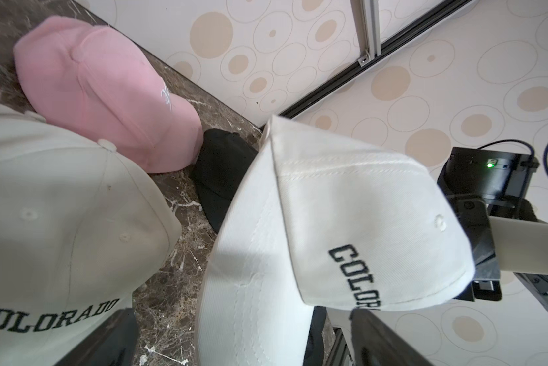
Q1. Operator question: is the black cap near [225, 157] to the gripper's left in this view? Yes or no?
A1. yes

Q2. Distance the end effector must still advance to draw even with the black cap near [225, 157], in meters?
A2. 0.335

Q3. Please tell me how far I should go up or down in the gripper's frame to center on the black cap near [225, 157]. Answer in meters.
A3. down: 0.044

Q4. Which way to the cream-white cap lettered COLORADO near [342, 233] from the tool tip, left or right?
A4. right

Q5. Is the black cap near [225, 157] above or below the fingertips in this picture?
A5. above

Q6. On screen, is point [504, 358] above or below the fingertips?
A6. below

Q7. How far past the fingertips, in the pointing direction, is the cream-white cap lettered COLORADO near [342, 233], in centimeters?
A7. 4.0

